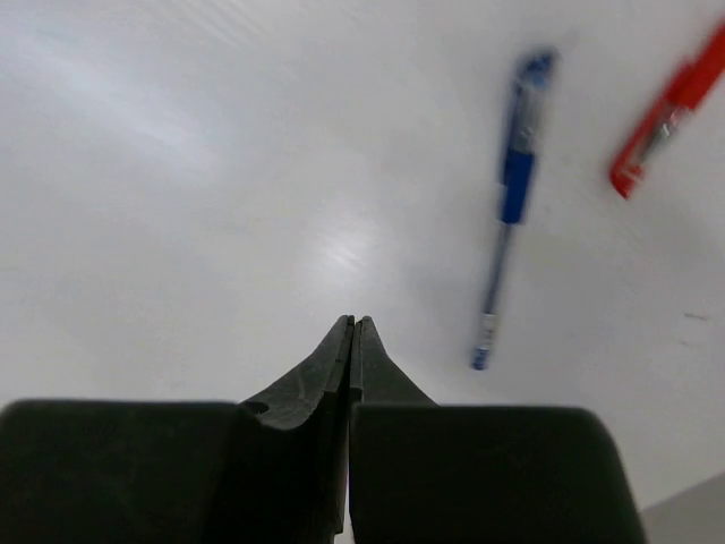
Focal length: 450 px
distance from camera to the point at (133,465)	3 centimeters
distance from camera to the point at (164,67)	18 centimeters
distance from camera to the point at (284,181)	20 centimeters
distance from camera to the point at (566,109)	17 centimeters
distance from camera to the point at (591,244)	20 centimeters
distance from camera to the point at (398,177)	19 centimeters
